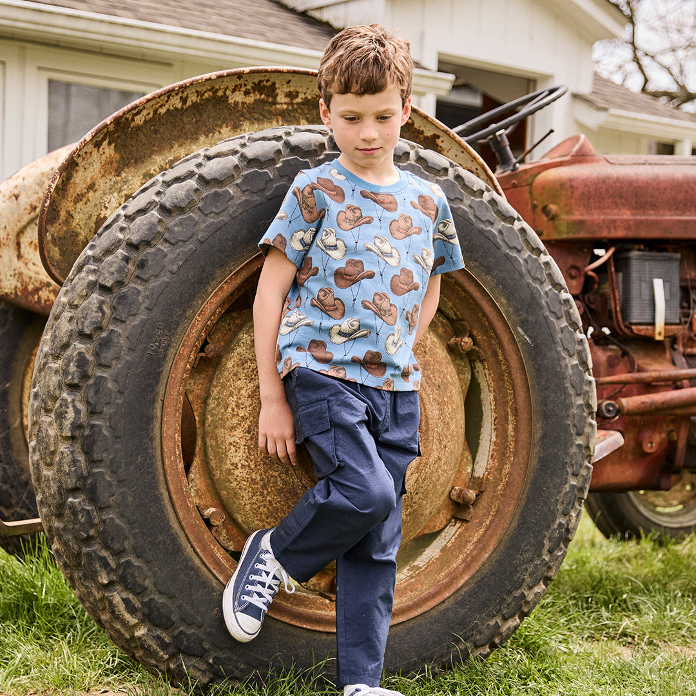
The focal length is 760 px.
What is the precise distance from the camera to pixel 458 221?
1.91 meters

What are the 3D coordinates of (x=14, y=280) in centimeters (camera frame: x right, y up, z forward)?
(-105, 21, 239)

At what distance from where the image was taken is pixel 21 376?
2.48 meters

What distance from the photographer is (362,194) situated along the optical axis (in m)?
1.67

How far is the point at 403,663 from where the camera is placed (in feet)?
5.87

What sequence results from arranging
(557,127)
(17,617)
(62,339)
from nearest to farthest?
(62,339) → (17,617) → (557,127)

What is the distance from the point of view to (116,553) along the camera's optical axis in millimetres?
1531

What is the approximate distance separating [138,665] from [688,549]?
8.73 feet

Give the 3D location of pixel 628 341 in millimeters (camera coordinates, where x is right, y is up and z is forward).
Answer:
(1047, 23, 2850)

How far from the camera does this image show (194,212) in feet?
5.38

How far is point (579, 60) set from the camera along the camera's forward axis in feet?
30.1

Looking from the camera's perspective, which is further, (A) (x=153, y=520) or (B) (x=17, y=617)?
(B) (x=17, y=617)

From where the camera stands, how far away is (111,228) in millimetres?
1618

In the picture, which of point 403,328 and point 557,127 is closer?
point 403,328

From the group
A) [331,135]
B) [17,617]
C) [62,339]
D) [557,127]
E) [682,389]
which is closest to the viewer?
[62,339]

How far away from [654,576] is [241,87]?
91.9 inches

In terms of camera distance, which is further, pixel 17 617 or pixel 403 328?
pixel 17 617

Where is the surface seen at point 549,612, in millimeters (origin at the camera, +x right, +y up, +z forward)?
(663, -870, 2508)

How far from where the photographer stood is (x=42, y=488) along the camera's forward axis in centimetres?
153

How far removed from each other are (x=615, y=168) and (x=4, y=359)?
224cm

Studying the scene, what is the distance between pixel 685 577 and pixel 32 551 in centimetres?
239

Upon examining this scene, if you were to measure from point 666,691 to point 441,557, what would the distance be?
0.64 meters

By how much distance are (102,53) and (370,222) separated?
5169mm
